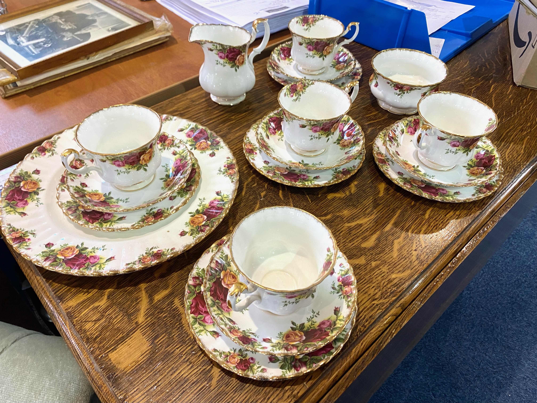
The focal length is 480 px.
### Is the separation between the royal albert teacup at (280, 259) and the camera under 8.5in?
no

### Depth to the stacked plate at (263, 328), please. In inches, please.
15.6in

### Guess how far point (130, 69) is from the lens. In inches, please.
29.2in

### What depth would a depth sensor at the camera report for point (145, 333)? In inches, please.
16.3in

### For this image, is the jug handle at (262, 42) less than 60in away from the camera?
yes

### Which object lies further away from the lens, point (15, 314) or point (259, 322)?
point (15, 314)

